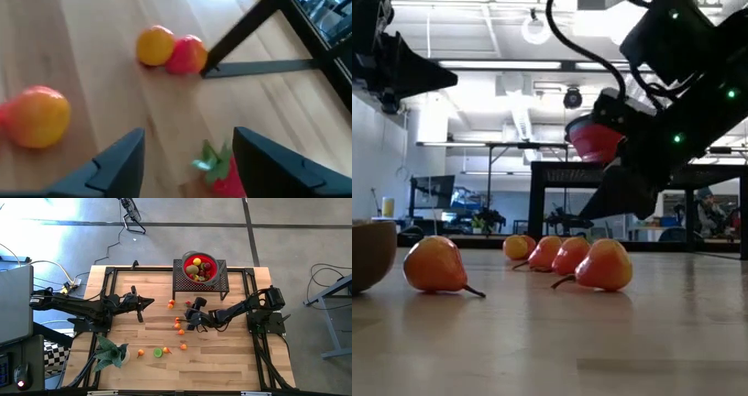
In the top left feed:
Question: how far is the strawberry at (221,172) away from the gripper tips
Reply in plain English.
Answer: Looks like 0.062m.

